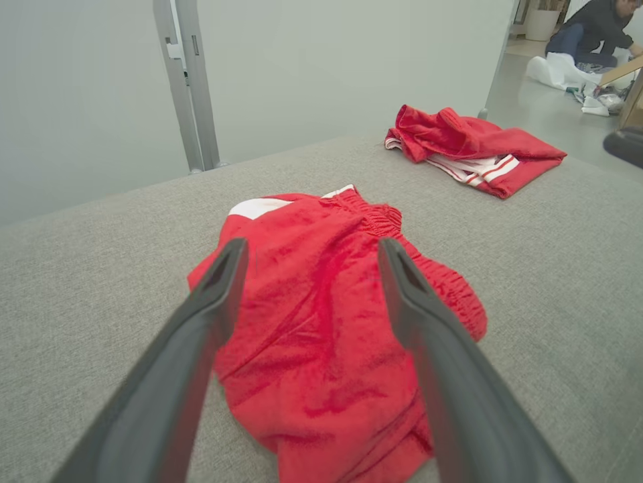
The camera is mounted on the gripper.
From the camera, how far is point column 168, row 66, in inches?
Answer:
About 23.2 inches
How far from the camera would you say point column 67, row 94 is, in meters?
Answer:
About 0.514 meters
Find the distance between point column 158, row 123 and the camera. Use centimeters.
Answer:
About 62.9 centimeters
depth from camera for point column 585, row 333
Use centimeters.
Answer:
About 25.7 centimeters
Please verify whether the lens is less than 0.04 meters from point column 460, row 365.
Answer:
Nope
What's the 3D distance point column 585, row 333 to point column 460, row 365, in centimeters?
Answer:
About 26.0 centimeters
